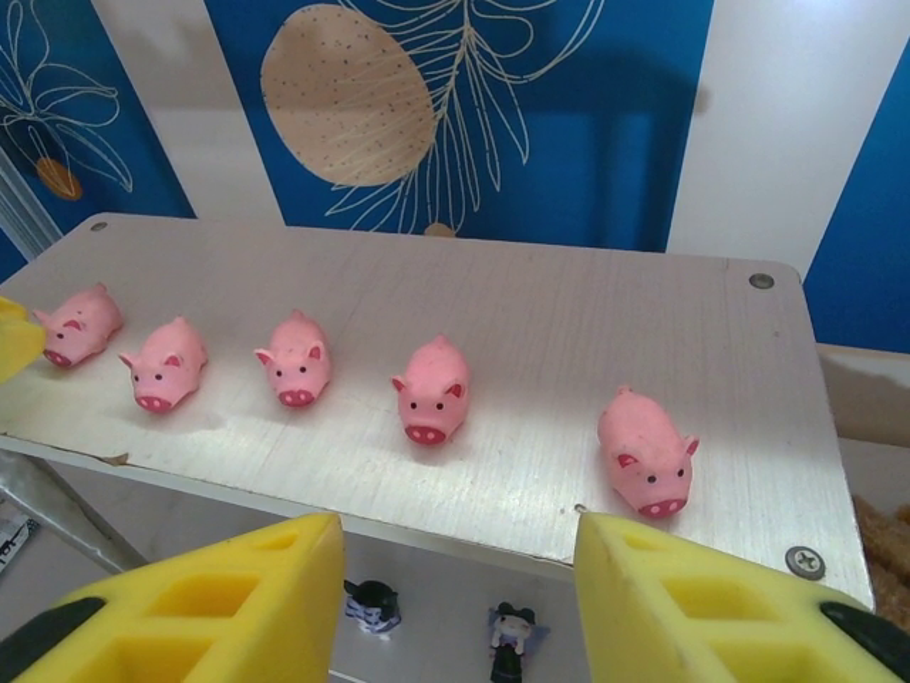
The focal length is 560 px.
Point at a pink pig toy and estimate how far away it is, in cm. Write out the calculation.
Position in the image: (649, 458)
Edges: (602, 416), (689, 494)
Size in the image = sqrt((689 - 602)**2 + (494 - 416)**2) = 117 px
Real size ~ 4.2 cm
Depth = focal length * real size / size in the image = 560 * 4.2 / 117 = 20.1 cm
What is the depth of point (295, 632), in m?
0.069
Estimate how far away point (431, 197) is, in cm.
56.5
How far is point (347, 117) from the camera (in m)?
0.527
